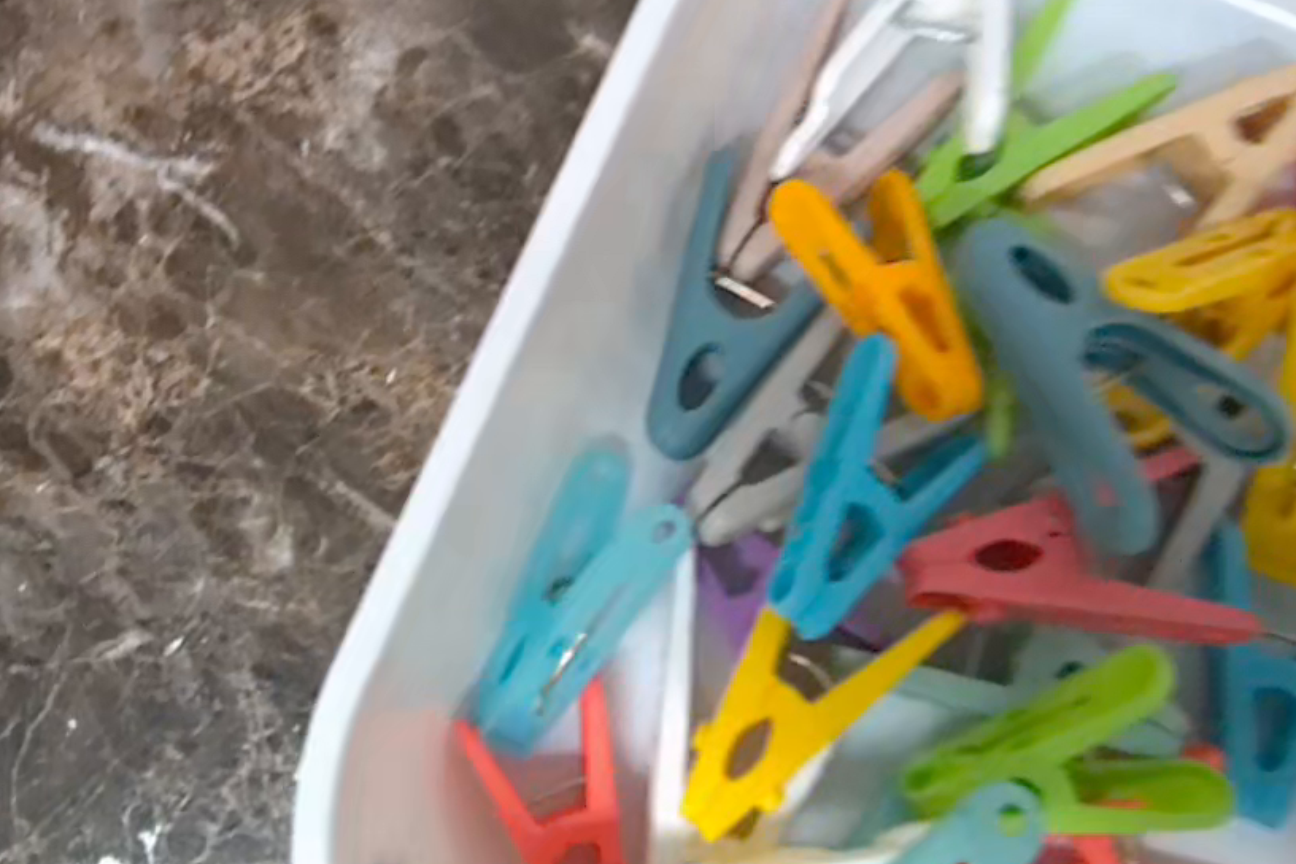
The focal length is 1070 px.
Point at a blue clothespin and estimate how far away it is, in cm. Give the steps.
Pixel: (602, 556)
Endpoints: (475, 729), (627, 512)
Span in the image = √((627 − 475)² + (729 − 512)²) = 265 px
True span ≈ 4.9 cm
Distance = focal length × true span / span in the image = 1070 × 4.9 / 265 = 19.8 cm
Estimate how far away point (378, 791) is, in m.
0.164
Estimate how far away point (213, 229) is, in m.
0.247
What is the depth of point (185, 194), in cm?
25.0
